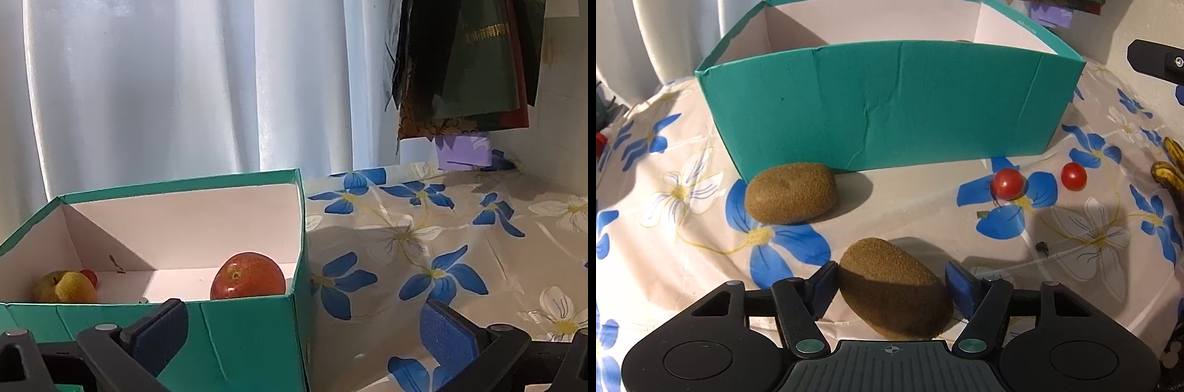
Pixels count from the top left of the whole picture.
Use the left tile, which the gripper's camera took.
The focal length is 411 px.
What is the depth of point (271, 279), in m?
0.34
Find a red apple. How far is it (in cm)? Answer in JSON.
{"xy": [248, 276], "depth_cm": 34.0}
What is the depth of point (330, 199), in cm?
56.9
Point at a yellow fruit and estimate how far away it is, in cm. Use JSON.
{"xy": [63, 286], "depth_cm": 32.9}
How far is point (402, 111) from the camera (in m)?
0.46
